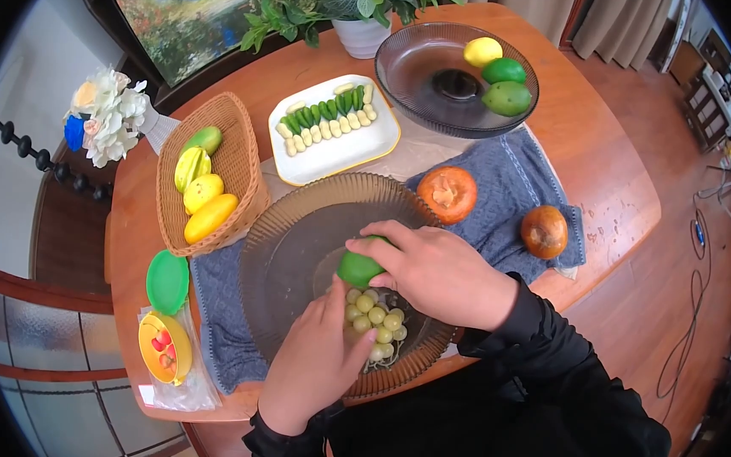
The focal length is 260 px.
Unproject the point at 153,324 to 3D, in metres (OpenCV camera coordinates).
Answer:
(-0.388, 0.176, 0.337)

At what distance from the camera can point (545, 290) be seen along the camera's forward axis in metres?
0.321

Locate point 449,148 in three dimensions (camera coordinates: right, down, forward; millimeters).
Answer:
(134, -128, 393)

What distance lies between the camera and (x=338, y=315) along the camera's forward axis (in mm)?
268

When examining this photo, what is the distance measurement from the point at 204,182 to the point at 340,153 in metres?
0.233

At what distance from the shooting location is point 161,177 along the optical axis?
0.375 m

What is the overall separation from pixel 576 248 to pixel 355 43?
1.800 ft

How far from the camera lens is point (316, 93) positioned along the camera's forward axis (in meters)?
0.429

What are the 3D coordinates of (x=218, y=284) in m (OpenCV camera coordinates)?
(-0.247, 0.094, 0.385)

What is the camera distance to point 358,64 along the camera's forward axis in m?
0.482

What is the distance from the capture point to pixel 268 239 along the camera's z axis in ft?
1.096

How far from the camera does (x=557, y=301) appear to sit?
0.315m

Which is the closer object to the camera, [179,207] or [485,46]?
[485,46]

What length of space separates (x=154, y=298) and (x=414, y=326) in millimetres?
478

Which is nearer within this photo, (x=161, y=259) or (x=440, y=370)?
(x=440, y=370)

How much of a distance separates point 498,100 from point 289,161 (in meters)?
0.330

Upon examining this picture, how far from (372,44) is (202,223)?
445 mm

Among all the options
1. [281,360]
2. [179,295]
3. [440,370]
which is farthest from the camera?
[179,295]

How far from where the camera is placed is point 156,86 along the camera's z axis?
22.38 inches

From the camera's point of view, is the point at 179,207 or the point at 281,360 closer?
the point at 281,360

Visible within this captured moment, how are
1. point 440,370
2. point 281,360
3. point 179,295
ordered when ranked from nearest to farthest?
1. point 281,360
2. point 440,370
3. point 179,295

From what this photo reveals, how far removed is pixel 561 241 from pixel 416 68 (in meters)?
0.339

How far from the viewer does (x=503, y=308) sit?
0.209 m
